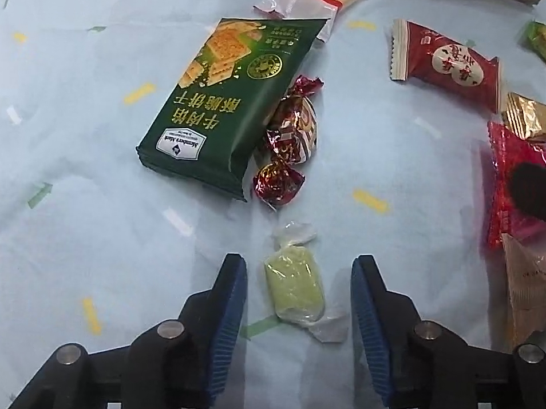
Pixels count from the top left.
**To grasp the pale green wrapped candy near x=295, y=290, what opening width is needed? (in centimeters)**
Looks like 1.9 cm.

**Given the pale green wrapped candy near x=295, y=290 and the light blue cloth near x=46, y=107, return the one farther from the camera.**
The farther one is the light blue cloth.

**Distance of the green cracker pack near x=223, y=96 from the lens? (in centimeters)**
Maybe 12.6 cm.

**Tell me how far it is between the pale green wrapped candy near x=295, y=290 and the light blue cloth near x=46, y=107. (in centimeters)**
My estimate is 14.5 cm.

